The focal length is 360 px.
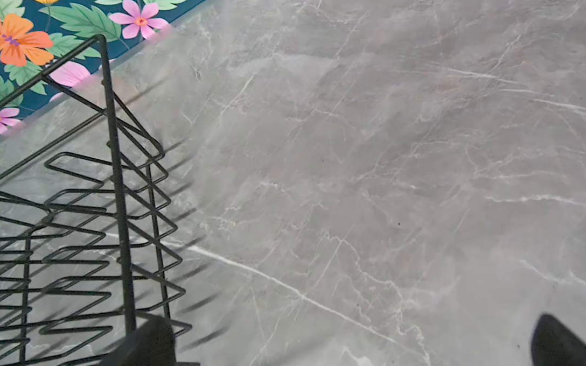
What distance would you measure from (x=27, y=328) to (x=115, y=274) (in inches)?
4.24

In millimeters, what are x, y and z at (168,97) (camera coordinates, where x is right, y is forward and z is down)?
(-134, 419, -92)

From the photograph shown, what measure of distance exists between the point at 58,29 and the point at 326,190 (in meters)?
0.388

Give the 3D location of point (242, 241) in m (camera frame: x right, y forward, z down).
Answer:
(-0.040, 0.330, 0.045)

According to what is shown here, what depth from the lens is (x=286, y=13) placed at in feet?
1.227

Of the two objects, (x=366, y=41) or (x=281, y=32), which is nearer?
(x=366, y=41)

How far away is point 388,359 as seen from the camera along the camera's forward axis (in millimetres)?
256

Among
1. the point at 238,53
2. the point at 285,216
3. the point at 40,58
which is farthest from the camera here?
the point at 40,58

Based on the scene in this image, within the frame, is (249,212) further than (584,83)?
Yes

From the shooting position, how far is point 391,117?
0.293m

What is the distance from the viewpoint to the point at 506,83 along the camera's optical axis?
255mm

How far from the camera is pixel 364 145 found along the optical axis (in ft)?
0.977

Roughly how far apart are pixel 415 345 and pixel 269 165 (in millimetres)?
178

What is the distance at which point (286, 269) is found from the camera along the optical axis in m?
0.305

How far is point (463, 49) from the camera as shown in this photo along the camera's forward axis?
0.276 metres

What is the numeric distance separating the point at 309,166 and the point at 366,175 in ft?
0.171

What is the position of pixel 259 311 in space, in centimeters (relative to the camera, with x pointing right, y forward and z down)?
(-2.3, 30.7, 9.1)

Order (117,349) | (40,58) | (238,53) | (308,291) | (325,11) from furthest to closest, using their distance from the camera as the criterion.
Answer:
(40,58) > (238,53) > (325,11) > (308,291) > (117,349)

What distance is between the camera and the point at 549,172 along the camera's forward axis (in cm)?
22.9

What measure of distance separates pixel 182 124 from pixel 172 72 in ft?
0.231

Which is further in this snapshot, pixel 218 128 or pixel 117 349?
pixel 218 128

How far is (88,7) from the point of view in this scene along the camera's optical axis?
44.3 centimetres

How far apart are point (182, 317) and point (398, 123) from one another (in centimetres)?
23.7
